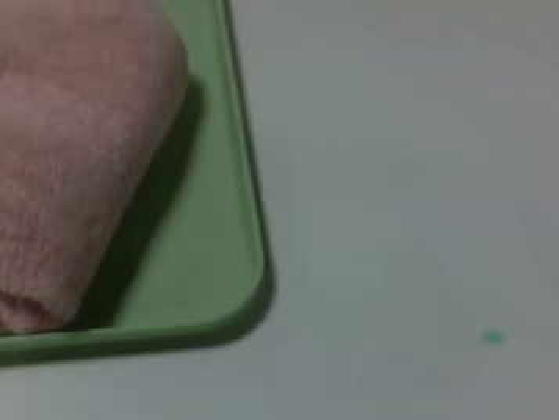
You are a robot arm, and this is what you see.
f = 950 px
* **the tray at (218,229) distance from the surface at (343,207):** 6.0 cm
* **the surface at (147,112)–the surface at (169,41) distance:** 3.7 cm
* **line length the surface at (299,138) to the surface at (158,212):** 8.1 cm
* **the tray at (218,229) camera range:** 43.3 cm
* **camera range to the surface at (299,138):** 46.8 cm
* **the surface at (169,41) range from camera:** 42.6 cm
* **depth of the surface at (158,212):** 43.7 cm
